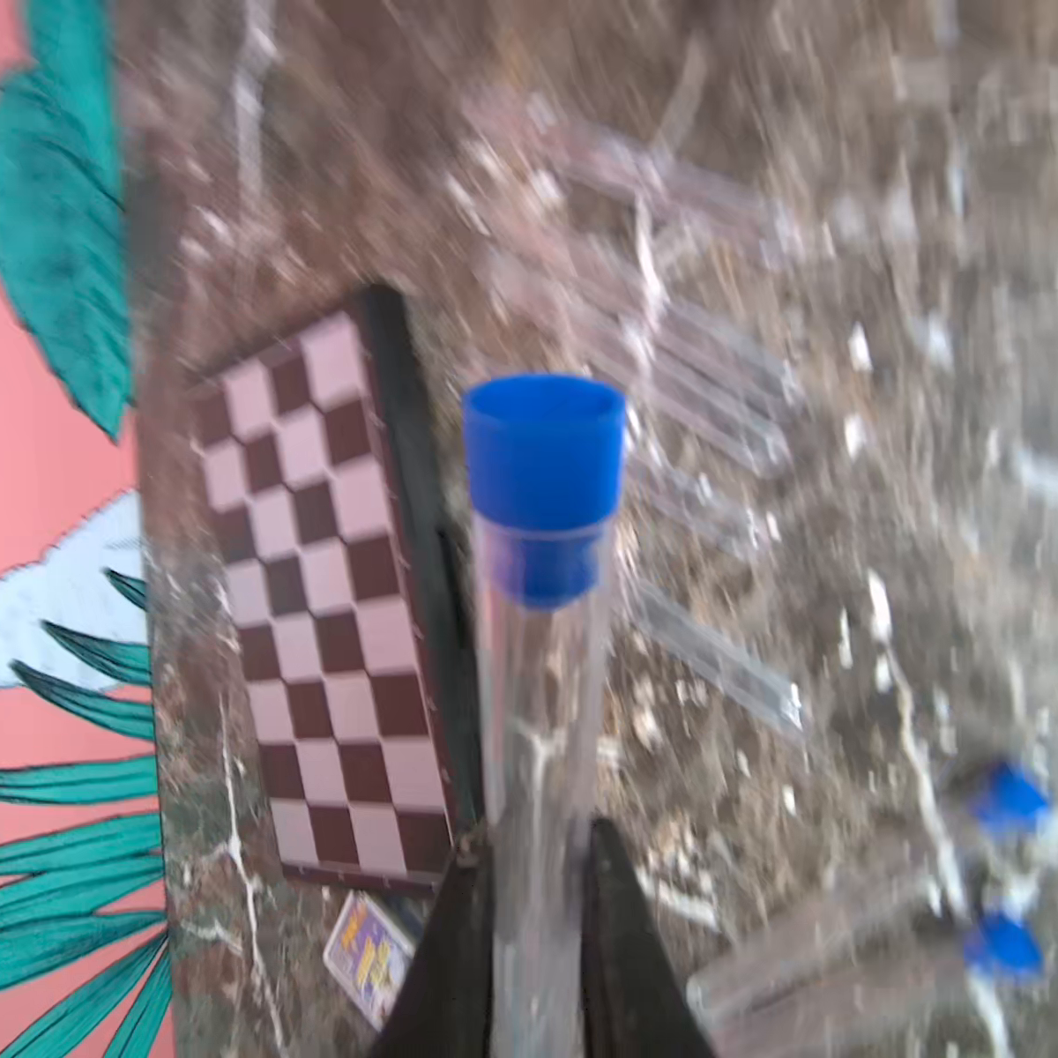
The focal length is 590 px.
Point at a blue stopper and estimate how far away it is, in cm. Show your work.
Location: (1008, 806)
Edge pixels: (990, 833), (1029, 778)
Size in the image = sqrt((1029 - 990)^2 + (833 - 778)^2) = 67 px
True size: about 2.2 cm
Depth = focal length * true size / size in the image = 590 * 2.2 / 67 = 19.4 cm
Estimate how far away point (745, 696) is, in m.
0.24
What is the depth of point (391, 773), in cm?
29.2
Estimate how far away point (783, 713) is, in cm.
23.1
